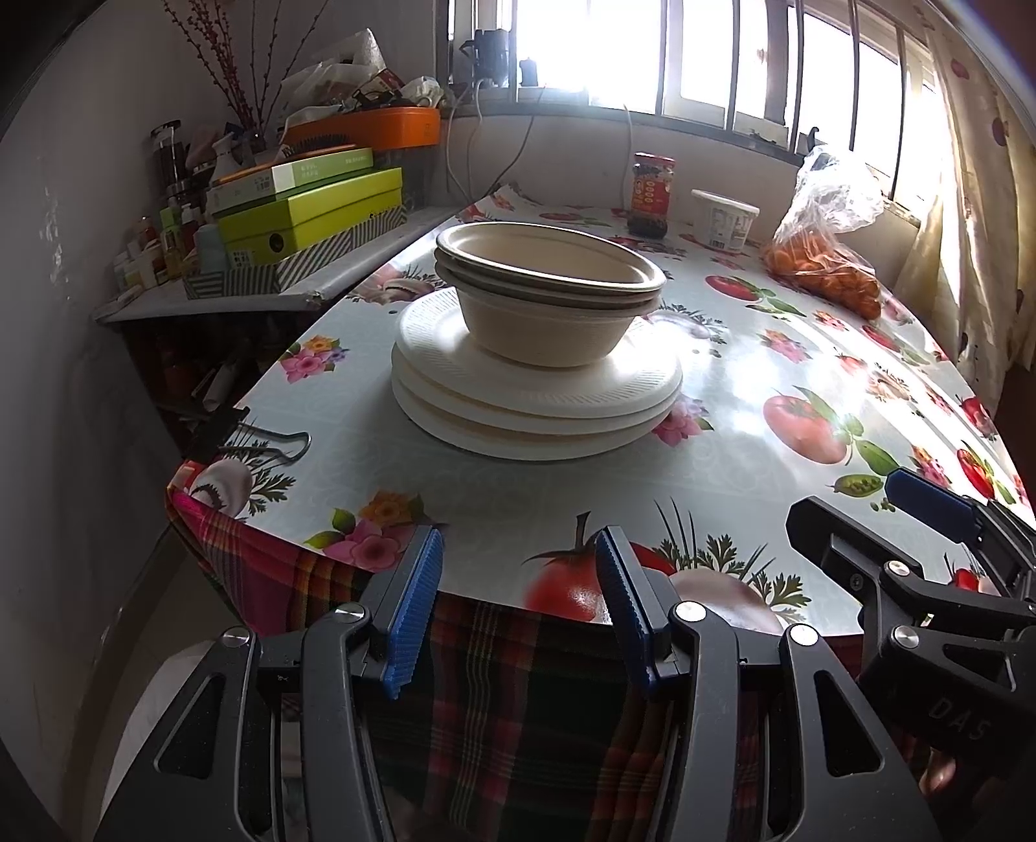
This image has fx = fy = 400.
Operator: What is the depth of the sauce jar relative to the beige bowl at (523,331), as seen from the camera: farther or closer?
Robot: farther
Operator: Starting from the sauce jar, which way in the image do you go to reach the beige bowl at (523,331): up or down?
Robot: down
